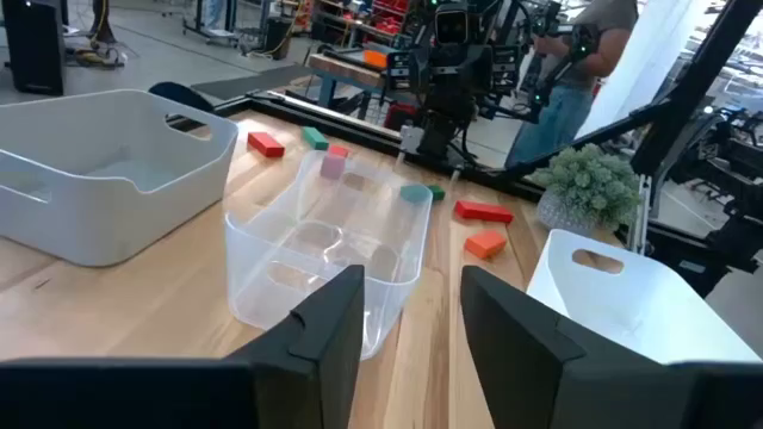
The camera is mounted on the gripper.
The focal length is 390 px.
To center on the orange block seen at 485,243, the arm must translate right.
The depth of the orange block seen at 485,243 is 48.7 centimetres.
